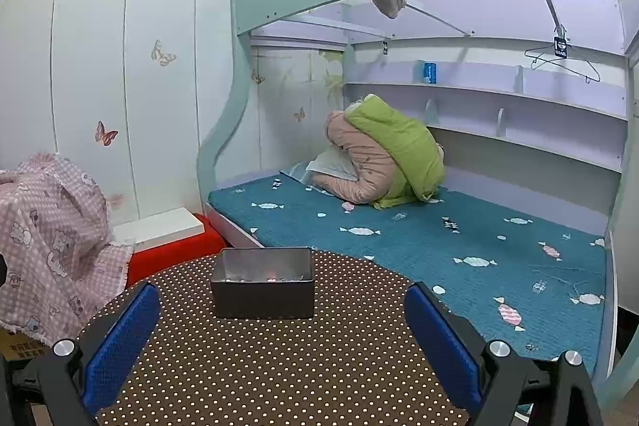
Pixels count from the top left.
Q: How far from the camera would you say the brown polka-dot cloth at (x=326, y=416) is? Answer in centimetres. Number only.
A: 26.0
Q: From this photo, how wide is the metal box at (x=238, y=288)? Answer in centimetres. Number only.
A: 13.8
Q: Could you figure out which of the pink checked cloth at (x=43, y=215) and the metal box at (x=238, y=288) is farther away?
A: pink checked cloth
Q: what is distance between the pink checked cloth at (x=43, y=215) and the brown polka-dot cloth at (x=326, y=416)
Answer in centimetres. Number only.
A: 93.5
